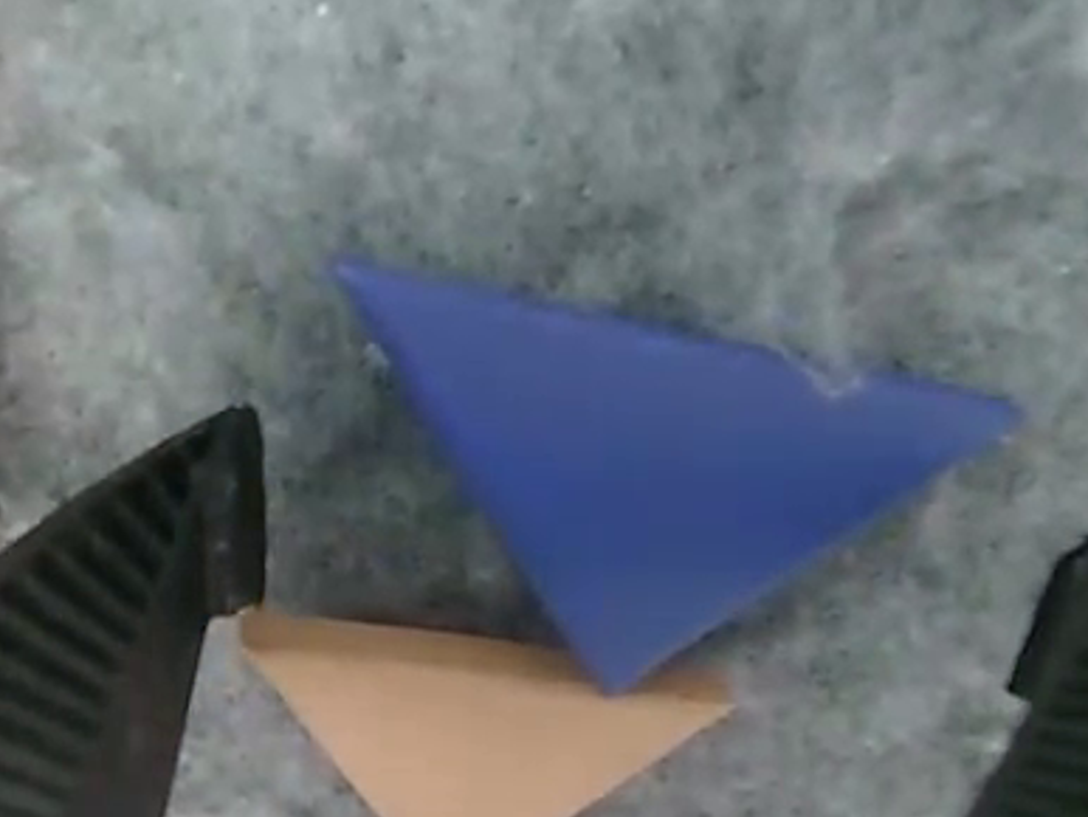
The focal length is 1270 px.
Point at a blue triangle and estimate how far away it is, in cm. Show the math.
Position in the image: (660, 471)
Opposite edges: (605, 685), (679, 335)
Apparent size = √((679 - 605)² + (685 - 335)²) = 358 px
Actual size ≈ 3.4 cm
Depth = focal length × actual size / apparent size = 1270 × 3.4 / 358 = 12.1 cm
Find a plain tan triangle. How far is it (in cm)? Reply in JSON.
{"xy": [474, 745], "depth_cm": 12.1}
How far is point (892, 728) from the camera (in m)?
0.130
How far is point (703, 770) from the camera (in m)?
0.130
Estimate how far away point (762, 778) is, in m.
0.131
